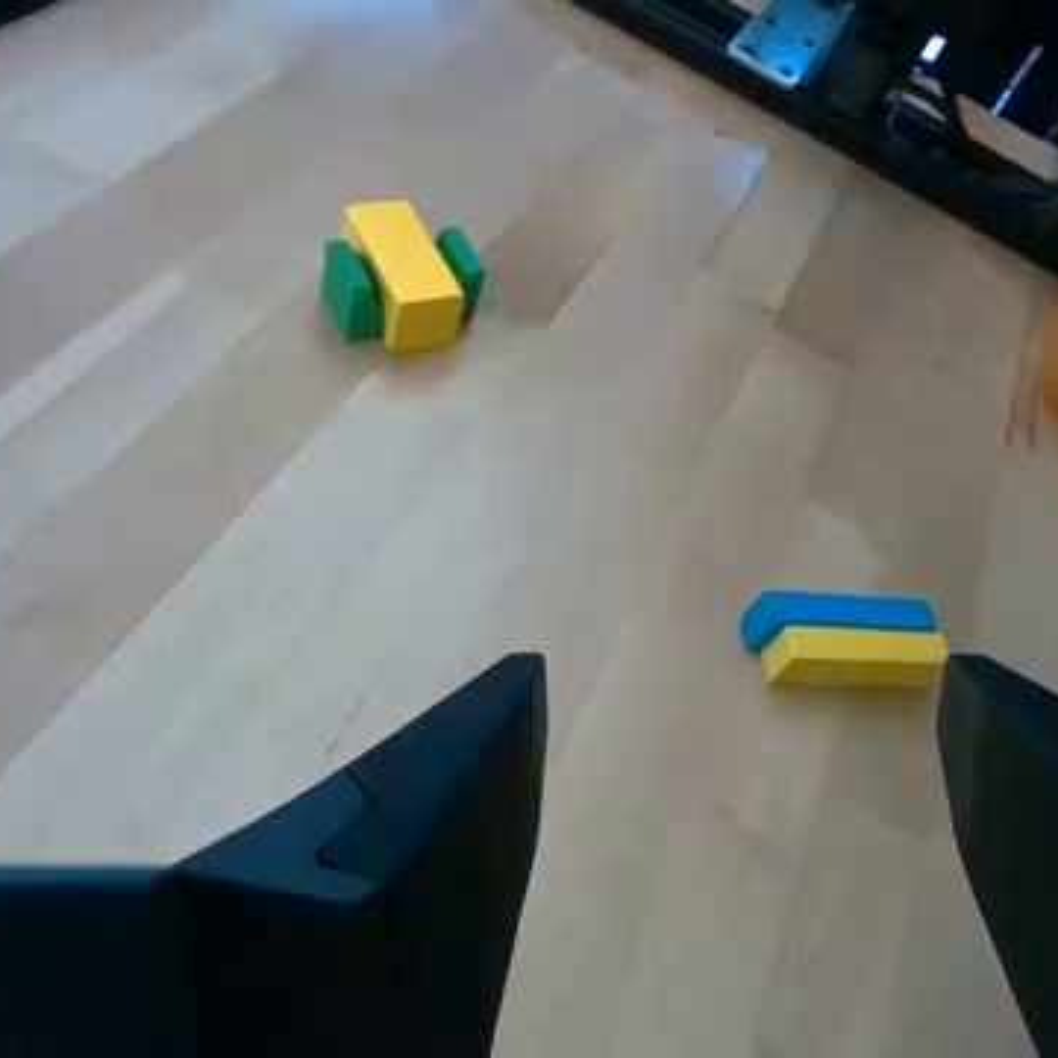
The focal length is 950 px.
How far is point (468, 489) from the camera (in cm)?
38.1
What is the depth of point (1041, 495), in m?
0.498
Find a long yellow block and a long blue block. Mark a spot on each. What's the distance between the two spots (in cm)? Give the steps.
Long yellow block: pixel (421, 292), depth ≈ 39.0 cm
Long blue block: pixel (786, 606), depth ≈ 36.9 cm
Offset across the image ≈ 19.4 cm
Depth offset = 39.0 − 36.9 = 2.1 cm
Distance = √(offset across the image² + depth offset²) = √(19.4² + 2.1²) = 19.5 cm
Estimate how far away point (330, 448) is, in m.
0.370
